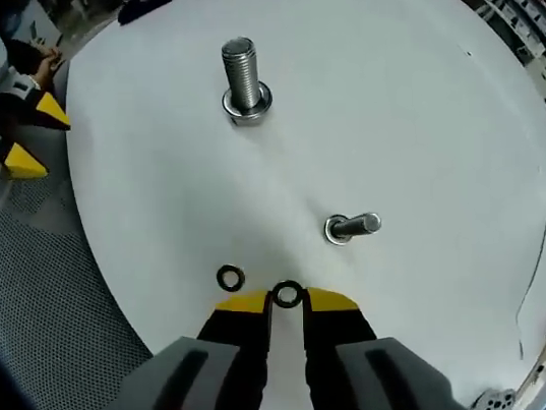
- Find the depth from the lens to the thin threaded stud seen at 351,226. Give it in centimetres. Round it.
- 11 centimetres.
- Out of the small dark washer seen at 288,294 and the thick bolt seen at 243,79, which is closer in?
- Going with the thick bolt.
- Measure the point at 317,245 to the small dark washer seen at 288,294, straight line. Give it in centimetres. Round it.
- Looks like 4 centimetres.
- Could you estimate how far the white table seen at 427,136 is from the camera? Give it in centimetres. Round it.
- It's about 16 centimetres away.
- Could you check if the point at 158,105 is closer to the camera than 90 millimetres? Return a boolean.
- False
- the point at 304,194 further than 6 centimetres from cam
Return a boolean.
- True
